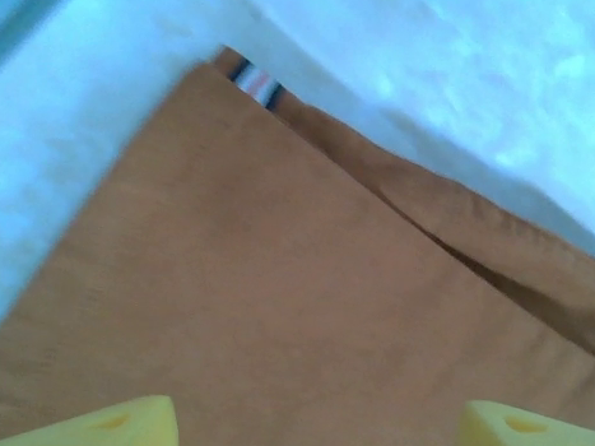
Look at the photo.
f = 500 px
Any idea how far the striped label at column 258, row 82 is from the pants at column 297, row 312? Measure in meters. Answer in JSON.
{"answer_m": 0.095}

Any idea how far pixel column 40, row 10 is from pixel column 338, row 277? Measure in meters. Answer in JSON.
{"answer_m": 0.153}

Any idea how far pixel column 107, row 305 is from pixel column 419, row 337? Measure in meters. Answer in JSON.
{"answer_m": 0.127}

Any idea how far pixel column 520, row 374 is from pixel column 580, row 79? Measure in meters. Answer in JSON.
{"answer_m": 0.144}

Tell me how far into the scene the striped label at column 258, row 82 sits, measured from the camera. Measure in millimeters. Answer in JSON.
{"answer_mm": 207}

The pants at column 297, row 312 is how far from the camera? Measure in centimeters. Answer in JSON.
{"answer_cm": 20.2}

